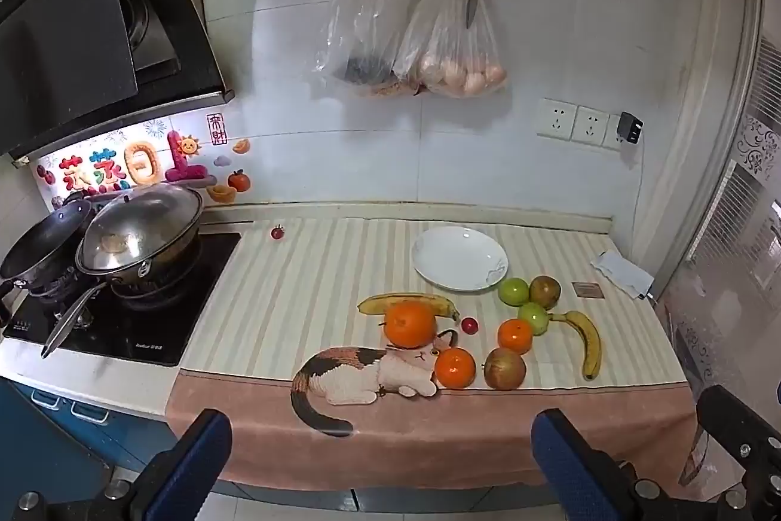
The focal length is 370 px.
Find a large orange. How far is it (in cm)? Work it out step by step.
Position in the image: (409, 323)
Opposite edges: (408, 297), (411, 349)
Span in pixels = √((411 - 408)² + (349 - 297)²) = 52 px
True span ≈ 8.5 cm
Depth = focal length · true span / span in pixels = 370 · 8.5 / 52 = 60.5 cm
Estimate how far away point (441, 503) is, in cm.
93.9
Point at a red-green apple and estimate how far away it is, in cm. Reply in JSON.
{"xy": [504, 369], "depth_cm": 53.7}
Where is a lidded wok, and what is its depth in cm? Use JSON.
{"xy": [141, 236], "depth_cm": 60.0}
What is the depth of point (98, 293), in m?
0.741
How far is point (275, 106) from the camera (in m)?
0.707
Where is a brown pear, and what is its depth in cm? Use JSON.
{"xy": [545, 291], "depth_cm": 65.7}
